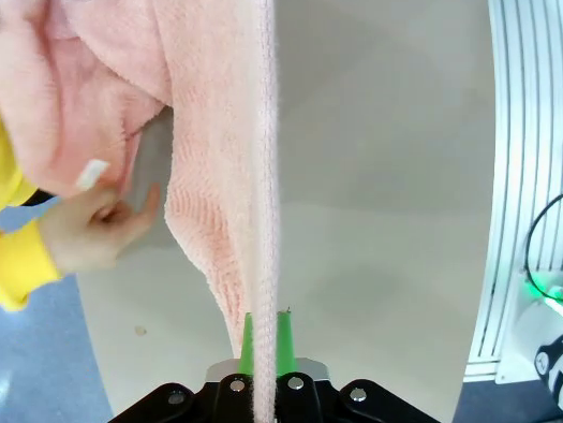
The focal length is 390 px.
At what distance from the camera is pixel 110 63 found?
40.4 centimetres

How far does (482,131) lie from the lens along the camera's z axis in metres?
0.434

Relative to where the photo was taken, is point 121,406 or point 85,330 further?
point 85,330

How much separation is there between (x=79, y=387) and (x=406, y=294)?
1.945 metres

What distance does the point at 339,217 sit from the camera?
479 millimetres

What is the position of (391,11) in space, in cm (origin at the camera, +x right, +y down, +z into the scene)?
(13.3, -24.1, 41.5)

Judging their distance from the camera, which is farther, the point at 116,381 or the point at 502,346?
the point at 502,346

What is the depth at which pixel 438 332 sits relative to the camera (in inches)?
19.66

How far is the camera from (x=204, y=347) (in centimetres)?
54.5

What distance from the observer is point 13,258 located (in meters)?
0.331

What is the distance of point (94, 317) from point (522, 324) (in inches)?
29.50

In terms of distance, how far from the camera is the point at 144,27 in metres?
0.417

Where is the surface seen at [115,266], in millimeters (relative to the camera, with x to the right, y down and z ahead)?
(-244, 79, 532)

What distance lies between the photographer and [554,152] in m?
0.554

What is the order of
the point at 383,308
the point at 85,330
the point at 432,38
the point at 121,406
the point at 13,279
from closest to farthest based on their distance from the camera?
the point at 13,279 → the point at 432,38 → the point at 383,308 → the point at 121,406 → the point at 85,330

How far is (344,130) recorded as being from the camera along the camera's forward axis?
454 mm

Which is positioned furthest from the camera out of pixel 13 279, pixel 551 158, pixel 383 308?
pixel 551 158

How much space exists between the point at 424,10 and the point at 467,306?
1.282 ft

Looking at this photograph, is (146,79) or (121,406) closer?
(146,79)

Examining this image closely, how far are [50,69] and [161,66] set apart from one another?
14.2 cm

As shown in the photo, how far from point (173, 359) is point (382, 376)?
320 millimetres

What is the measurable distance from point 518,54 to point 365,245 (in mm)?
422

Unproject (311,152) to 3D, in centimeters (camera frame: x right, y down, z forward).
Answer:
(3.6, -7.0, 46.5)
